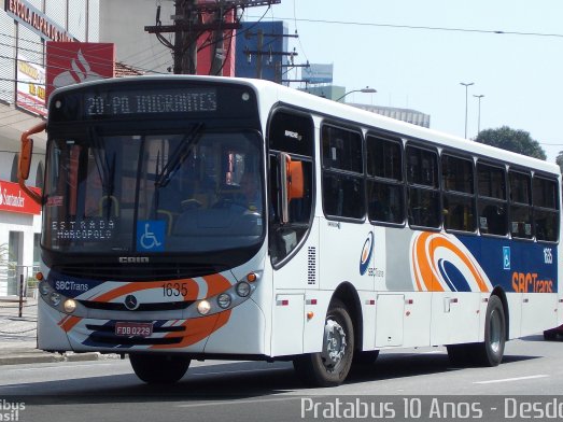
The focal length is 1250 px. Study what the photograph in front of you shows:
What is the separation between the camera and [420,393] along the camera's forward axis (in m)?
13.9

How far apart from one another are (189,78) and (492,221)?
769 cm

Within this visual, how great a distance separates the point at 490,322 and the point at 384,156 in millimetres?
4767

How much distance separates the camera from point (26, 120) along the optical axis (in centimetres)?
4301

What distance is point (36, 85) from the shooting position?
44.8 metres

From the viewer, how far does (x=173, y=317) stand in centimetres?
1268

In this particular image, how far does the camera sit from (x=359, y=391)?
13993mm

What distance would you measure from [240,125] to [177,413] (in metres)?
3.19

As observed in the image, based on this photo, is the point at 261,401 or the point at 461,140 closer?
the point at 261,401

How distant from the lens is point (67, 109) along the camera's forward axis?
44.8 feet

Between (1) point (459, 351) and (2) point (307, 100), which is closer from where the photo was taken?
(2) point (307, 100)

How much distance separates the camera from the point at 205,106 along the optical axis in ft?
42.9

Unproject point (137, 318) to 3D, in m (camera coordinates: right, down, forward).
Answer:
(-1.47, 1.10, 12.79)

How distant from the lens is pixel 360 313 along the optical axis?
587 inches

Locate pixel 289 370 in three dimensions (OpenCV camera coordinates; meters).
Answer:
(0.11, 2.25, 17.62)

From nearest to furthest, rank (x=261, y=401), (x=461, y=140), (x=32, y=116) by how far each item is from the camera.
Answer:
(x=261, y=401) < (x=461, y=140) < (x=32, y=116)

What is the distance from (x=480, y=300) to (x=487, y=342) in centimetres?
72

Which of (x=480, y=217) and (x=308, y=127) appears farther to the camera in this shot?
(x=480, y=217)

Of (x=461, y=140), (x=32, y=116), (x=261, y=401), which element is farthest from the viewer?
(x=32, y=116)

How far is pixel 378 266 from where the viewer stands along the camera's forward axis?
50.9 feet

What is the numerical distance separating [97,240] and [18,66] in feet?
102

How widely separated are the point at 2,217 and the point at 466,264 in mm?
29155

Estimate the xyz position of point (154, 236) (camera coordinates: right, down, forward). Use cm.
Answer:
(-130, 26, 1277)
